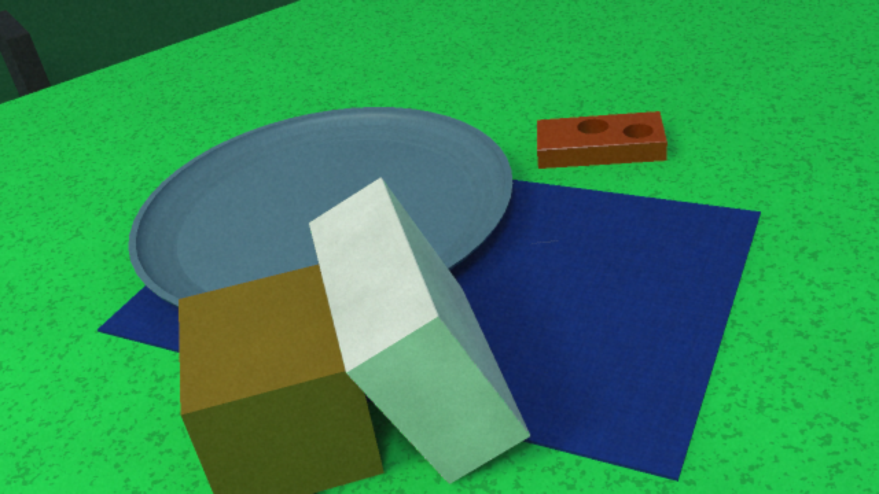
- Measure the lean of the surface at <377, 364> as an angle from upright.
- Approximately 1 degree.
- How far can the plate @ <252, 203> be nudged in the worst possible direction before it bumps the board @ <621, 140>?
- Approximately 0.025 m.
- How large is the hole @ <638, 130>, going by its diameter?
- Approximately 0.021 m.
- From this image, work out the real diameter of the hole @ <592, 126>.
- Approximately 0.023 m.
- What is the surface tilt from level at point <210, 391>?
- Approximately 0 degrees.
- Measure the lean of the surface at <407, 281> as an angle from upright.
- Approximately 68 degrees.
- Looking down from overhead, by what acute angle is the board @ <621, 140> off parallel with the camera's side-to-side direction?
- Approximately 5 degrees.
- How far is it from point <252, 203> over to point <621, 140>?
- Approximately 0.267 m.
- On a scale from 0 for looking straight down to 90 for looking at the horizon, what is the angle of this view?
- Approximately 55 degrees.
